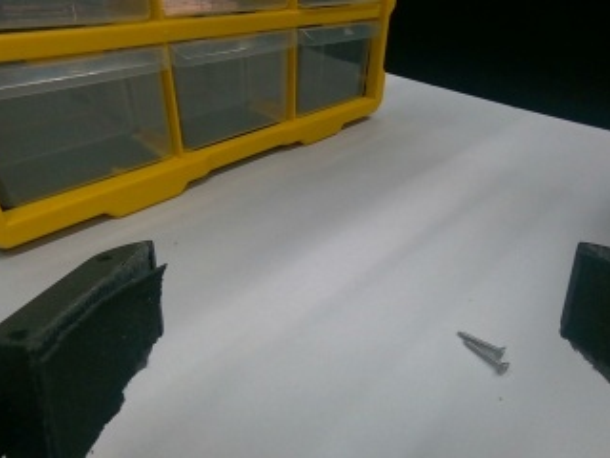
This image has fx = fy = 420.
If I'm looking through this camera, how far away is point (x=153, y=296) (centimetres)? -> 8.2 centimetres.
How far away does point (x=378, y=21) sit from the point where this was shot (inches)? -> 16.4 inches.
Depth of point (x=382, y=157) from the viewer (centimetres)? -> 39.7 centimetres.
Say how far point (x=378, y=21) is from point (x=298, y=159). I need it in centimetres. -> 17.0 centimetres.
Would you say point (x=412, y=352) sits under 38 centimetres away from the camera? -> Yes.
